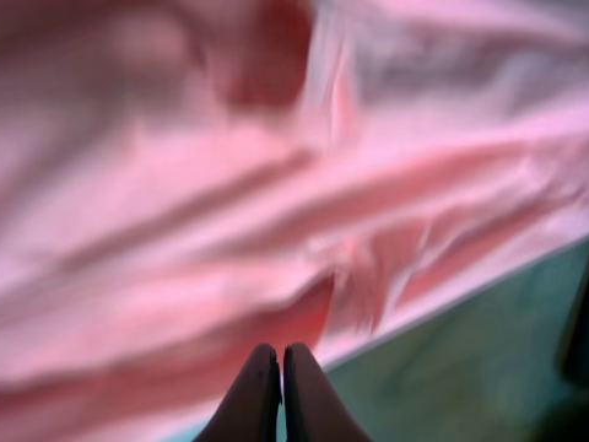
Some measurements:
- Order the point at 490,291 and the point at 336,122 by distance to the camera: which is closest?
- The point at 336,122.
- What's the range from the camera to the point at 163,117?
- 17.5 cm.
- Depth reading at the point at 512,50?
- 25.0 cm.
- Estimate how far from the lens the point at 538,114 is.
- 27.1 cm.
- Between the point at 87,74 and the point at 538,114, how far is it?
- 27.2 cm.
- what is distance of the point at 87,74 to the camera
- 15.8 cm.
